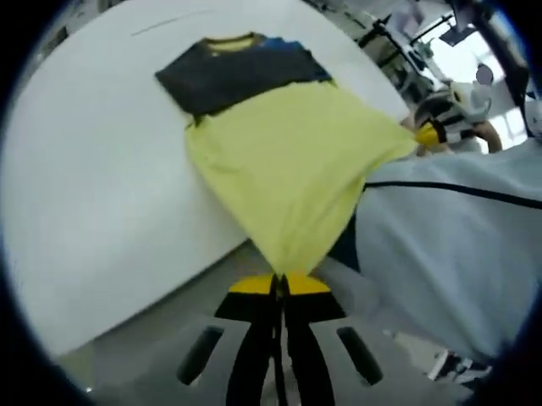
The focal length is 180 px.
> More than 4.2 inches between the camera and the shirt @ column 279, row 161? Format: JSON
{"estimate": true}
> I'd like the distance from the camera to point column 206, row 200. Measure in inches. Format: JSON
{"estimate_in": 8.5}
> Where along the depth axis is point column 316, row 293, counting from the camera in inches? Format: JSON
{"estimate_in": 3.4}
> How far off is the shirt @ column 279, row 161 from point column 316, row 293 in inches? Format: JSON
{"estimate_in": 6.1}
